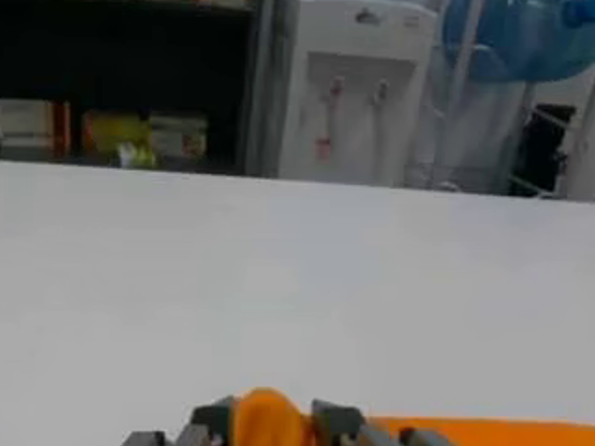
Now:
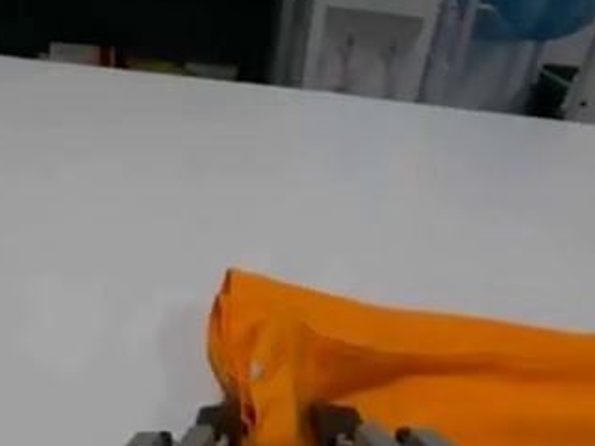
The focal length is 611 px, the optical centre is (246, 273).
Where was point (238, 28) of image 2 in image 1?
[206, 76]
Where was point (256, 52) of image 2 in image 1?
[229, 104]
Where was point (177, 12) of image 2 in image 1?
[138, 60]
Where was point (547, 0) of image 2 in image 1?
[549, 40]
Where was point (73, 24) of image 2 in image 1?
[21, 78]
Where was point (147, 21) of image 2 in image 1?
[105, 71]
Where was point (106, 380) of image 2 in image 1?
out of view
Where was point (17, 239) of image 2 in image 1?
out of view
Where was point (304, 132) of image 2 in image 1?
[359, 302]
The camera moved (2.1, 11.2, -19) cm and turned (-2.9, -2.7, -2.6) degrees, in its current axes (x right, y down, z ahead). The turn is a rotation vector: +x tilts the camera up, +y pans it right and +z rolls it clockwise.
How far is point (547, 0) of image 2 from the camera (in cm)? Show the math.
Same point in image 1: (549, 40)
Lens distortion: small
Corrected for the turn = (549, 40) rotated by (2.9, 2.7, 2.6) degrees = (604, 13)
Parallax in x = 604 - 547 = 57 px
Pixels from centre = 604 - 246 = 358 px
Depth = (focal length · move right - pixels from centre · move ahead) / parallax = (611 · 2.1 - 358 · (-19)) / 57 = (1283.1 - (-6802)) / 57 = 8085.1 / 57 = 141.8 cm
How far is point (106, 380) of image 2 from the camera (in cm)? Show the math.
Same point in image 1: out of view, so can't triangulate
Estimated depth ≈ 22.8 cm
